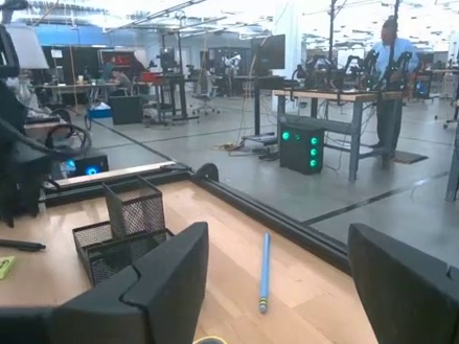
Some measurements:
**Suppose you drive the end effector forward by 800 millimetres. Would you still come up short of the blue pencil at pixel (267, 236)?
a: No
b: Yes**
a

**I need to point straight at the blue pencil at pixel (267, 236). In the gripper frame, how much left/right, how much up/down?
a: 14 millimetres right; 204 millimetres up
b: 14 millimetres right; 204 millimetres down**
b

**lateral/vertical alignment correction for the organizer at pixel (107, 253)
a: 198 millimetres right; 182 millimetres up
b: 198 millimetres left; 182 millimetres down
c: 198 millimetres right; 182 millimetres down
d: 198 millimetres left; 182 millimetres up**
b

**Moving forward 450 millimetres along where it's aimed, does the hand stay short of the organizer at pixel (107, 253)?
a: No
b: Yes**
a

